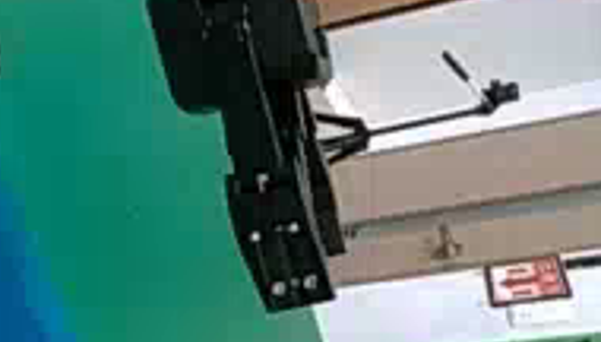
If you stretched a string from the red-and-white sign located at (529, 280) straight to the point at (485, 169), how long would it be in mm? 749 mm.
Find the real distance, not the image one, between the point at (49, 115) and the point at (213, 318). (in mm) 322 mm.
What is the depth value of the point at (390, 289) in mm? 1643 mm.
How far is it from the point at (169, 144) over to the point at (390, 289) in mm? 986 mm.
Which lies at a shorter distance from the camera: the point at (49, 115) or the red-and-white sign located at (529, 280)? The point at (49, 115).
